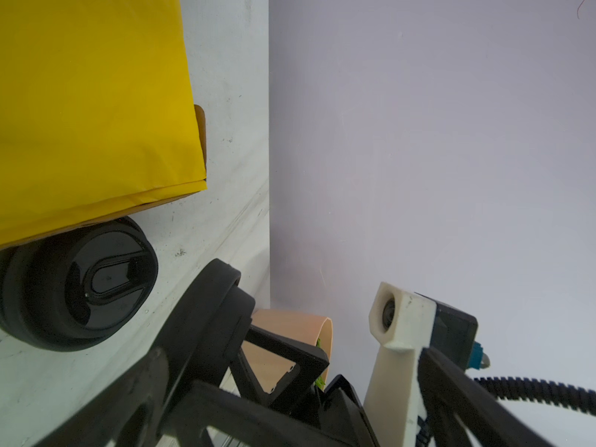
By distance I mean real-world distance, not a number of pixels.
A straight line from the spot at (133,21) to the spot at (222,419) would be 202 mm long.
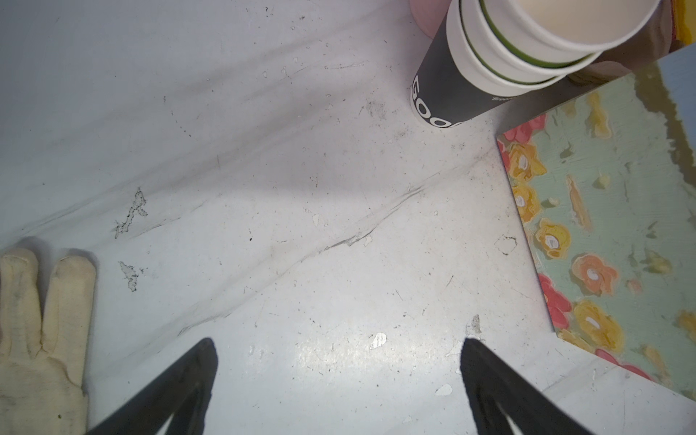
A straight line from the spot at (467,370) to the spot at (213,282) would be 220 mm long.
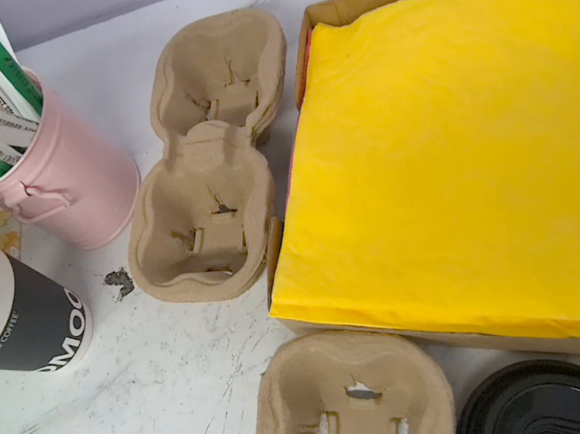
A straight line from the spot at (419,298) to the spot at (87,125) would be 272 mm long.
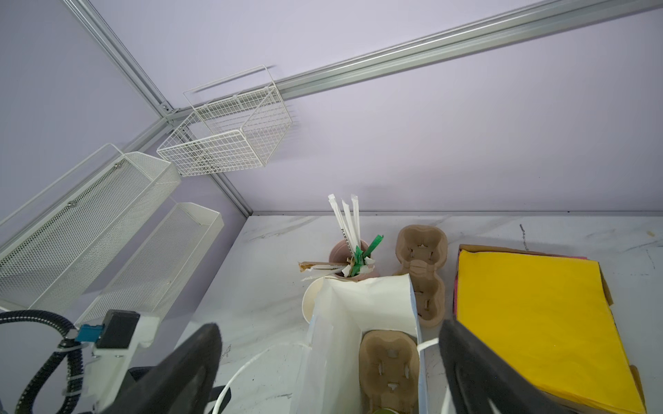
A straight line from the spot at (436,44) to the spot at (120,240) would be 663 mm long.
